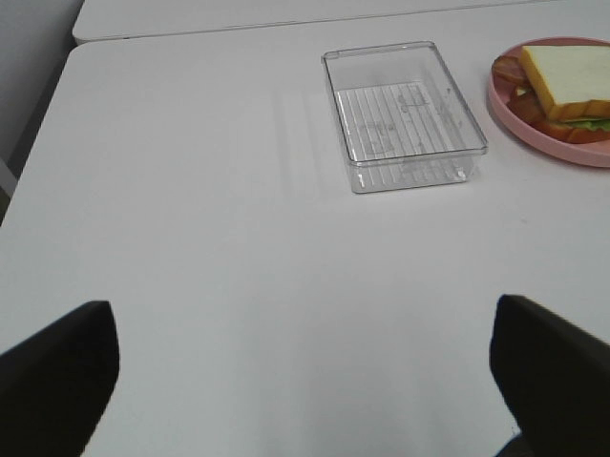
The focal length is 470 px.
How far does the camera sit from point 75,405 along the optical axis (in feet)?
0.33

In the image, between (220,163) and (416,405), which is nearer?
(416,405)

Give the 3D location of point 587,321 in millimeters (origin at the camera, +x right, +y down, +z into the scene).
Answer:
(224, 74, 382)

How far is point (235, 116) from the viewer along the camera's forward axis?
1.817 feet

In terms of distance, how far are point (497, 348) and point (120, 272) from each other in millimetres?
373

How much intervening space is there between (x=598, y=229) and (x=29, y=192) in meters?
0.56

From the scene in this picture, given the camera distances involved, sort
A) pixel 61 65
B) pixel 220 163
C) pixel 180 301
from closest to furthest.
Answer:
pixel 180 301
pixel 220 163
pixel 61 65

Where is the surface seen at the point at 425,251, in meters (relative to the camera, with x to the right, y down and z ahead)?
(0.109, 0.021, 0.429)

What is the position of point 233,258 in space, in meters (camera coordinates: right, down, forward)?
(-0.065, 0.027, 0.431)

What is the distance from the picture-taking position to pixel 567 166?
1.595ft

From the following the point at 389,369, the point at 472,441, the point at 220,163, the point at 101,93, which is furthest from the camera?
the point at 101,93

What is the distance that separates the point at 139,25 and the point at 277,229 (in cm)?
44.1

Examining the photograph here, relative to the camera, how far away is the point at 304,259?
427 millimetres

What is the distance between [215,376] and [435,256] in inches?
8.40

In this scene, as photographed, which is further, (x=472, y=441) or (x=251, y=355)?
(x=251, y=355)

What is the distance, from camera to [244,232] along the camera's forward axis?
0.45 metres

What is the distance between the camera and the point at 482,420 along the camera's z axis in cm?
34.0

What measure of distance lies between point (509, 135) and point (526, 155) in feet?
0.11

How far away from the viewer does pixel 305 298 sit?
40.3 cm

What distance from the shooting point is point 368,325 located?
0.39 meters

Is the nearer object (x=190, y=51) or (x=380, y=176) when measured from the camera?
(x=380, y=176)

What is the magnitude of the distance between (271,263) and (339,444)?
158 mm

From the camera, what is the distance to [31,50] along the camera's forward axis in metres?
0.64
